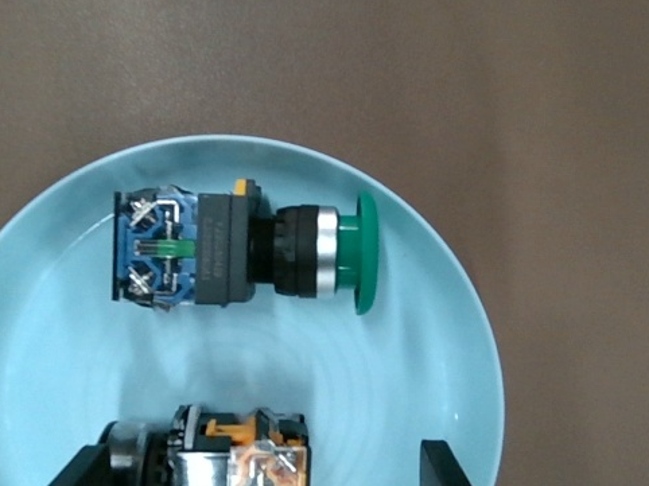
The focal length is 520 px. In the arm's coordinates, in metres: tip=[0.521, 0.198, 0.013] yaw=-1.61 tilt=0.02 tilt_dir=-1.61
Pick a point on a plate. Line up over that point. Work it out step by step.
Plate: at (45, 361)
Where the gripper would land: (269, 453)
Error right in the image ≈ -0.079 m
Error up in the image ≈ 0.025 m
Image right, in the arm's axes = (cos(yaw), sin(yaw)) = (cos(-1.61), sin(-1.61)) = (-0.039, -0.999)
Image up, in the arm's axes = (-sin(yaw), cos(yaw)) = (0.999, -0.039)
Move = error right × image right + error up × image up = -0.079 × (-0.039, -0.999) + 0.025 × (0.999, -0.039) = (0.028, 0.078) m
Target = tip + move = (0.521, 0.198) + (0.028, 0.078) = (0.549, 0.276) m
Distance to move = √(0.028² + 0.078²) = 0.083 m
Lined up to begin with (within 0.02 m)? 0.083 ≥ 0.02, so no
